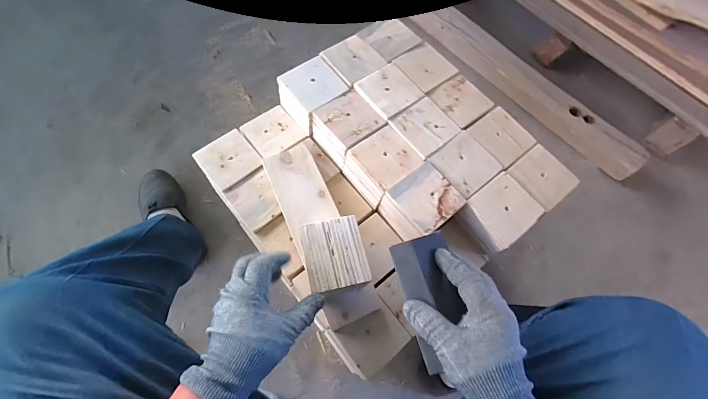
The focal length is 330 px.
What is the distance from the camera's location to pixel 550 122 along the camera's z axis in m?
1.002

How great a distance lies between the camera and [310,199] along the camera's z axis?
21.75 inches

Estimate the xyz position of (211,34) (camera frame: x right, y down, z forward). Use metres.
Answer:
(-0.492, -0.572, 1.145)

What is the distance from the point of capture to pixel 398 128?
0.554 m

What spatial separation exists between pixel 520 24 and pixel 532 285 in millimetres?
878

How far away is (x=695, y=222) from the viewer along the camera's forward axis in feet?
3.161

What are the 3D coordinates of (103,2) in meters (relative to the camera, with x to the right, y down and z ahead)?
(-0.891, -0.699, 1.179)

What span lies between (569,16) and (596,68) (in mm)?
248

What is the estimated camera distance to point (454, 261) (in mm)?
362

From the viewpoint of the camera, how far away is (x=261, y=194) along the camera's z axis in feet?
1.872

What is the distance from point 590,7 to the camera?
921 mm

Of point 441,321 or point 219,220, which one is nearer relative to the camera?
point 441,321

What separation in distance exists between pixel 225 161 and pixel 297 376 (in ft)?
1.593

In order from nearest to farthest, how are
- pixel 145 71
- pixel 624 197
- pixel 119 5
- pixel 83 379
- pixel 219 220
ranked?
pixel 83 379 → pixel 219 220 → pixel 624 197 → pixel 145 71 → pixel 119 5

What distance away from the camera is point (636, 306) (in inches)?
14.86

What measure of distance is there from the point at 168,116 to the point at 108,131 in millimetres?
162

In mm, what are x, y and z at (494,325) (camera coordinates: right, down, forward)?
(133, 119, 314)

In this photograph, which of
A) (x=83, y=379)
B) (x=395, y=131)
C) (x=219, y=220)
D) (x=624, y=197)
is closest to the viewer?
(x=83, y=379)

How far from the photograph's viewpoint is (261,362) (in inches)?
13.30

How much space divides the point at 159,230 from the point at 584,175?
1.135 meters

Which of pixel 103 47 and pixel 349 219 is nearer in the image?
pixel 349 219

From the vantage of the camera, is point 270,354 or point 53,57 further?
point 53,57

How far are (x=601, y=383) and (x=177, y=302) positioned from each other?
784 millimetres
